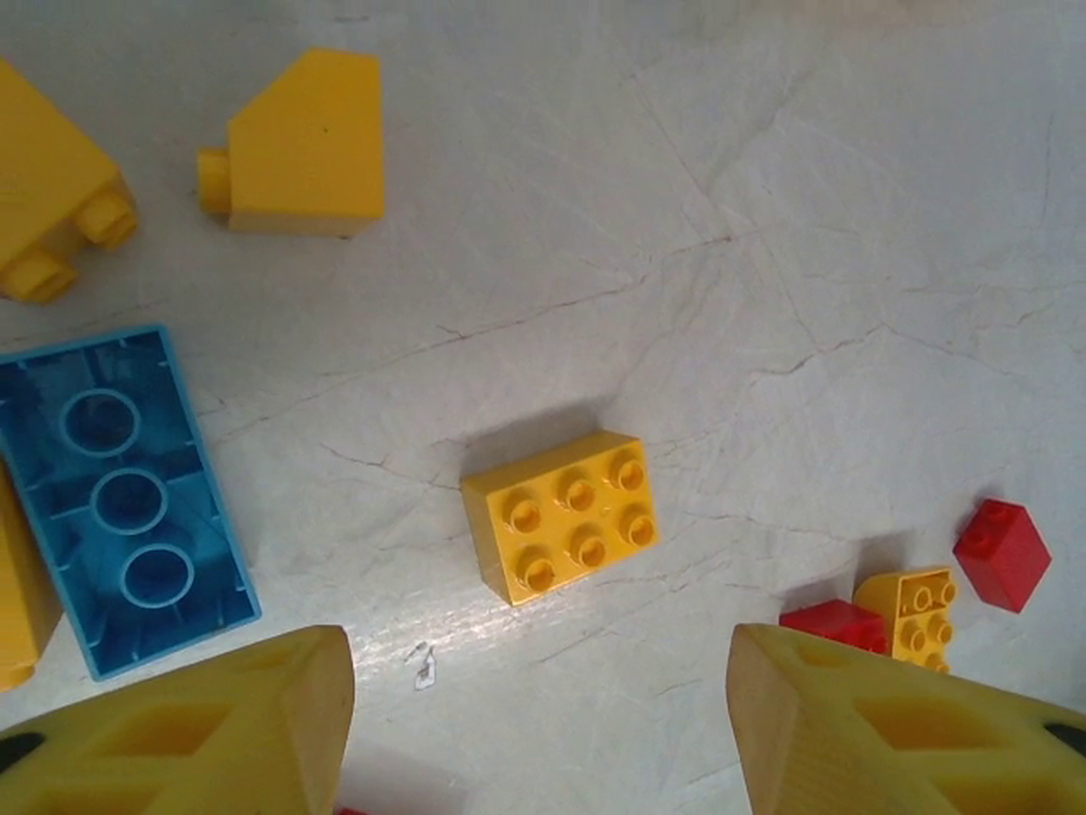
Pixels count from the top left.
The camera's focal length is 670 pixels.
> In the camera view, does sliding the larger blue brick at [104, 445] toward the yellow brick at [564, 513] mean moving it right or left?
right
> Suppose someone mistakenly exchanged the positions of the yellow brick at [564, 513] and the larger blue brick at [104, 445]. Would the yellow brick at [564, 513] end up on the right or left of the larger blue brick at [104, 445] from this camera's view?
left
